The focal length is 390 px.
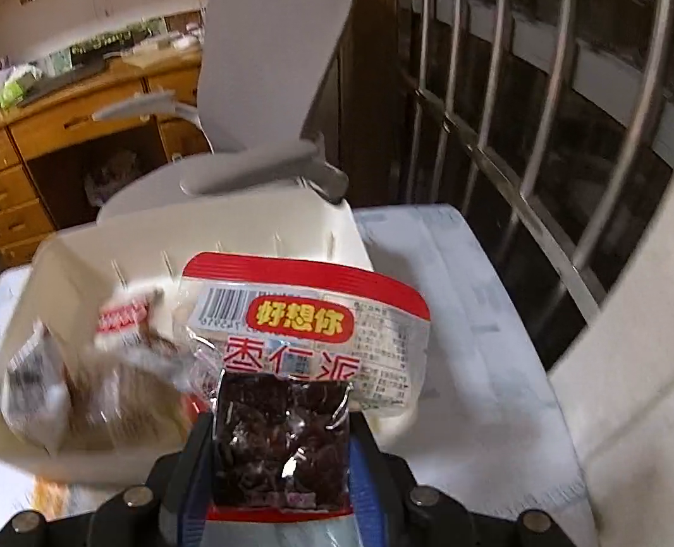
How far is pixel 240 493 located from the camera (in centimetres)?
9.2

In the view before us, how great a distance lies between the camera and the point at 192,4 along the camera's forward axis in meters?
1.176

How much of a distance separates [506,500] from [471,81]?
53.4 cm

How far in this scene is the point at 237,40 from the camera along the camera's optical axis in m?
0.750

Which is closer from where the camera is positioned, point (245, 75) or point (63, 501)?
point (63, 501)

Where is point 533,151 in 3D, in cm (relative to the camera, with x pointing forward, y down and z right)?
(38.9, -14.4, 23.0)

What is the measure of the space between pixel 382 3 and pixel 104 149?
1.375m

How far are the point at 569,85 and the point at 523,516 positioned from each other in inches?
16.15

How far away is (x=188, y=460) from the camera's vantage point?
0.259ft

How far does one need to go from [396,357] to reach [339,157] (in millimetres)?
915

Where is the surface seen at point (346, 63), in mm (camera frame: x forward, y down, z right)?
(756, -460, 36)

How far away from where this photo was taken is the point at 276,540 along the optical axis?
8.20 inches

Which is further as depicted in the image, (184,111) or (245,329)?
(184,111)

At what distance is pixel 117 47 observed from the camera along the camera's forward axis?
110.2 cm

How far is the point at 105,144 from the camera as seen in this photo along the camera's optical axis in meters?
1.436

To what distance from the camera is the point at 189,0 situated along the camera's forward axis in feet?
3.805

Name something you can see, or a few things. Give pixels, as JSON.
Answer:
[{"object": "red-edged clear date packet", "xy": [298, 367]}]
